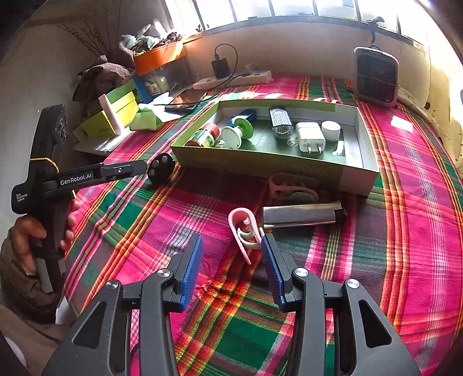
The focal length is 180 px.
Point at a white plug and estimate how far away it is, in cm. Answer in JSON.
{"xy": [311, 138], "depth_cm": 18.8}
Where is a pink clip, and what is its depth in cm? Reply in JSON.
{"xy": [242, 214], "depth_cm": 14.7}
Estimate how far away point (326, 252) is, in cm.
12.6
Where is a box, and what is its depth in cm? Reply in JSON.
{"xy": [349, 170], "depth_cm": 13.5}
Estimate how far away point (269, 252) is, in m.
0.097
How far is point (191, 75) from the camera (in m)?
0.642
